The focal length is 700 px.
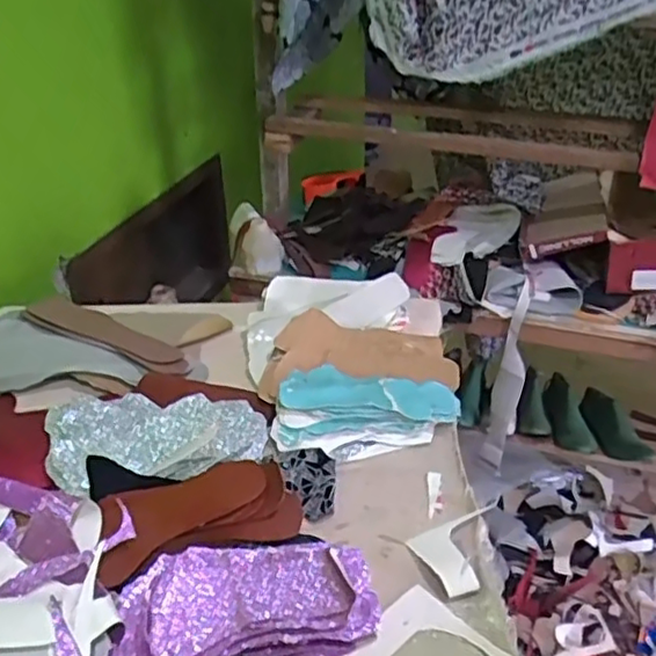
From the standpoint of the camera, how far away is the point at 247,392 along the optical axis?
0.82m

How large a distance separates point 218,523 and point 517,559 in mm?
1082

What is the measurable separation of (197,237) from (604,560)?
54.88 inches

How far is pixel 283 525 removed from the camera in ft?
2.16

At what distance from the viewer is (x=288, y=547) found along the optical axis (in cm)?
62.6

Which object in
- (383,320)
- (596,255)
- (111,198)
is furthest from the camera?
(111,198)

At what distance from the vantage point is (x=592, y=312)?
1203 millimetres

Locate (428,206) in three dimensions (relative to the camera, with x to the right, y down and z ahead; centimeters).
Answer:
(19.9, -24.0, 139.4)

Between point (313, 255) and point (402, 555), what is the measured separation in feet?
2.66

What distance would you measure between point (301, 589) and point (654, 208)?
3.256 feet

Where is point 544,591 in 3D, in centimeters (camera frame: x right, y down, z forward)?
(45.4, 55.4, 147.7)

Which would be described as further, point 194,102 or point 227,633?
point 194,102

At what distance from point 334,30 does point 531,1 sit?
326 mm

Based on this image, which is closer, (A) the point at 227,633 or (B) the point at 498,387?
(A) the point at 227,633

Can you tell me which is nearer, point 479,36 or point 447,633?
point 447,633

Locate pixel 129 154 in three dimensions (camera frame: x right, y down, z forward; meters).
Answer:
(-0.481, -0.419, 1.699)

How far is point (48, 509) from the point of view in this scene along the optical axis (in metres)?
0.60

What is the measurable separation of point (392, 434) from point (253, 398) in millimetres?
165

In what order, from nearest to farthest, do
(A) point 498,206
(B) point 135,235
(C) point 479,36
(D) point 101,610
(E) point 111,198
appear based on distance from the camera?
(D) point 101,610 < (C) point 479,36 < (A) point 498,206 < (E) point 111,198 < (B) point 135,235

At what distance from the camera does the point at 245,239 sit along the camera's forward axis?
134.0 centimetres

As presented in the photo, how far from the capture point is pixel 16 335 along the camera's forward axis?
0.90 meters

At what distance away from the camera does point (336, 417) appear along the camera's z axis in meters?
0.77

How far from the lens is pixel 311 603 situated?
57.6cm
